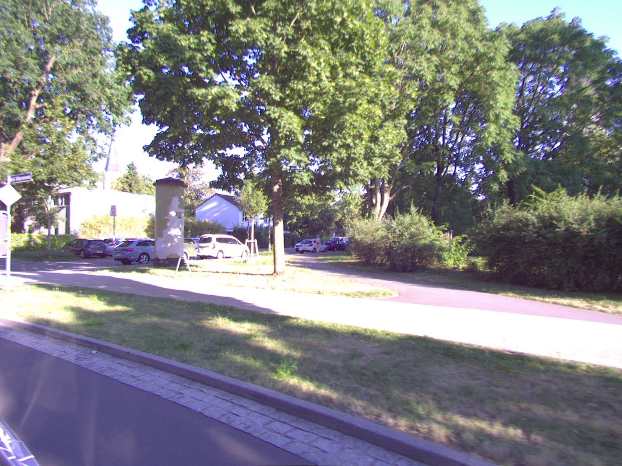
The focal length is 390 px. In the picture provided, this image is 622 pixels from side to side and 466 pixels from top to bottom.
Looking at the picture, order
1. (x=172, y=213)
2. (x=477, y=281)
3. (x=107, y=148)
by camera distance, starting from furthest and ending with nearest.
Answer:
(x=107, y=148) > (x=172, y=213) > (x=477, y=281)

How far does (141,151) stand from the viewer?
12.2 metres

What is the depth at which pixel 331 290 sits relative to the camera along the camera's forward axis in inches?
409

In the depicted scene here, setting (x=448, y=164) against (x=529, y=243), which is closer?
(x=529, y=243)

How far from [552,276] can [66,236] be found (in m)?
40.8

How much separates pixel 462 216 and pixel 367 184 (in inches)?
936

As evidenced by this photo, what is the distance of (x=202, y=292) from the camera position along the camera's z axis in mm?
10279

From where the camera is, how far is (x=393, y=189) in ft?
106

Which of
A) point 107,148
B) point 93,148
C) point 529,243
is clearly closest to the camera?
point 529,243

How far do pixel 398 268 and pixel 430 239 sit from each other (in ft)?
5.48

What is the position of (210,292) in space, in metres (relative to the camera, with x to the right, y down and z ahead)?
(-2.63, 1.51, 10.08)

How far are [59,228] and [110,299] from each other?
118 ft

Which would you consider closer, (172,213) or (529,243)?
(529,243)

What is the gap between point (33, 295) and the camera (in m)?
10.1

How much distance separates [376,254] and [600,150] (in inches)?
1358

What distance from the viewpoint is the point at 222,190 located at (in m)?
14.4

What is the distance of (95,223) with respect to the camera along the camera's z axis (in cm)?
3440

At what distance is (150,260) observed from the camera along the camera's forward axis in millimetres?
22596

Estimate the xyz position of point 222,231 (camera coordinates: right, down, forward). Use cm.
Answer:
(-1123, -15, 4901)

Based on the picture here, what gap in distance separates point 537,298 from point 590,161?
1250 inches

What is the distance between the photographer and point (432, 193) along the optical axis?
3821 centimetres

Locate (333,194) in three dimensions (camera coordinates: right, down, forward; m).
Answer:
(0.74, -1.25, 12.97)
